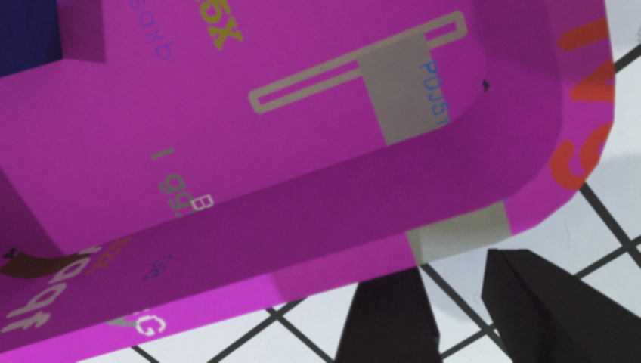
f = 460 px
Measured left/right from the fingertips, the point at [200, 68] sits 5.6 centimeters left.
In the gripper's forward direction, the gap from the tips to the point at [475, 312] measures 1.0 centimeters.
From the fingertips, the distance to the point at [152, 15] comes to 8.7 centimeters.
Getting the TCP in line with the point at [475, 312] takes 1.2 centimeters right and 2.0 centimeters down.
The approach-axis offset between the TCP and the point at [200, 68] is 1.0 centimeters.
